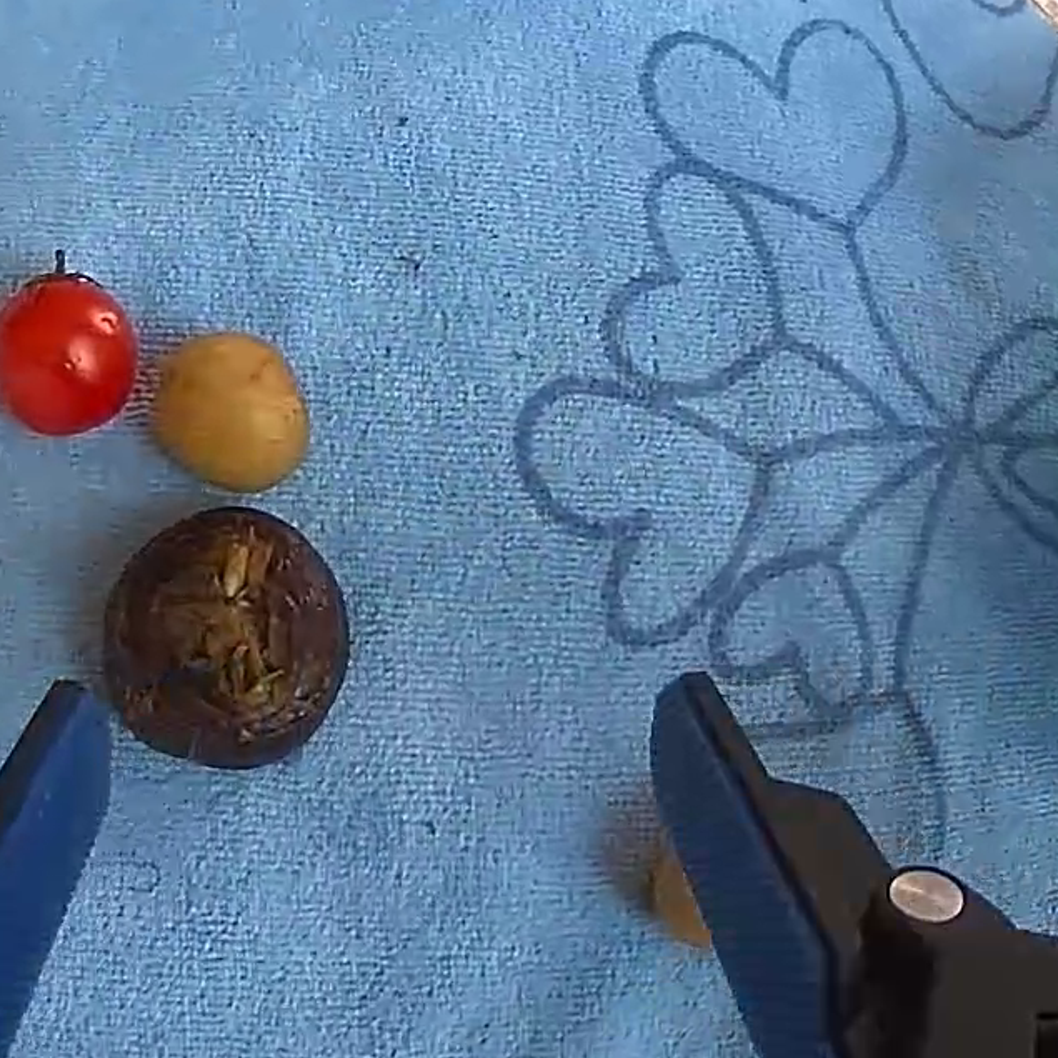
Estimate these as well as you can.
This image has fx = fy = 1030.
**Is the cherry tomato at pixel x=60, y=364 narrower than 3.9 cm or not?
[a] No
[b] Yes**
b

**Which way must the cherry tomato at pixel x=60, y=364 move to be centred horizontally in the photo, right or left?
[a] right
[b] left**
a

